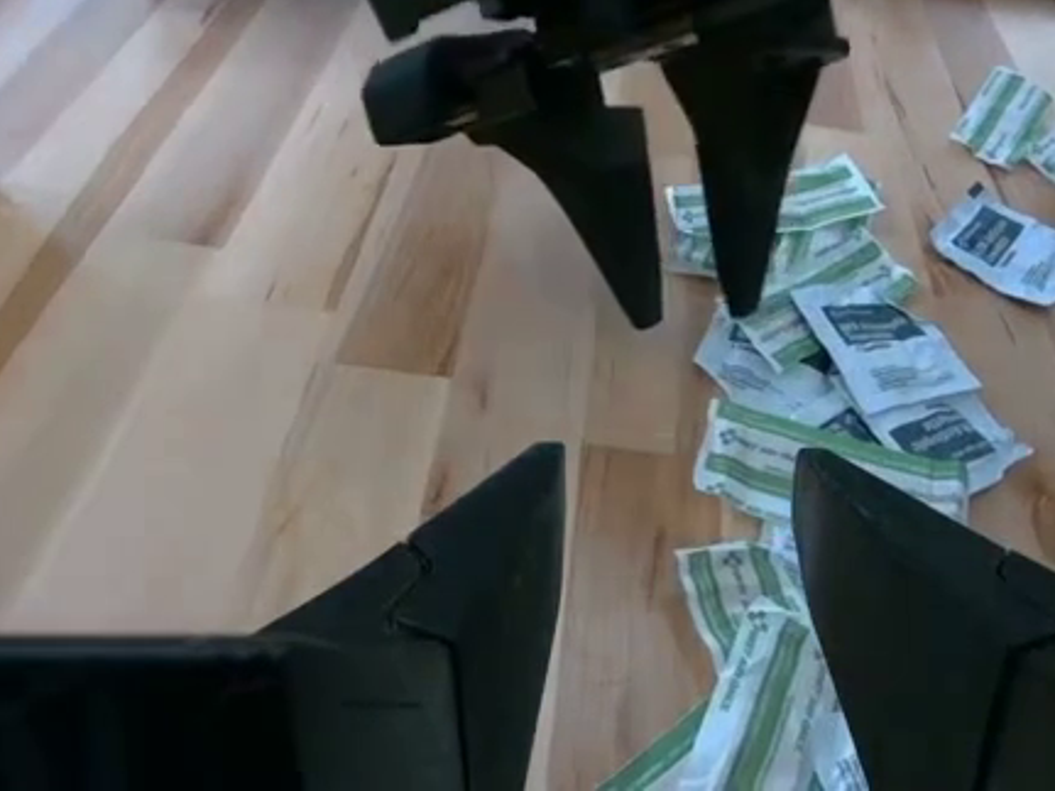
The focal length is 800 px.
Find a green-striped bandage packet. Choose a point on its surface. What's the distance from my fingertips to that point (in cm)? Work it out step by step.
Where the fingertips would meet: at (692, 495), depth ~ 11.0 cm
Green-striped bandage packet: at (997, 128), depth ~ 39.4 cm
Forward = object depth - fingertip depth = 39.4 - 11.0 = 28.4 cm
Right of the fingertips ~ 17.9 cm
Down from the fingertips ~ -13.3 cm
Straight-line distance = sqrt(forward**2 + right**2 + down**2) = sqrt(28.4**2 + 17.9**2 + (-13.3)**2) = 36.1 cm
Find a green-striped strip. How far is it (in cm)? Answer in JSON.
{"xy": [667, 753], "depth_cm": 19.3}
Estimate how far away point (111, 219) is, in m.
0.285
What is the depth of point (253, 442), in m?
0.235
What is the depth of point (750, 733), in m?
0.192
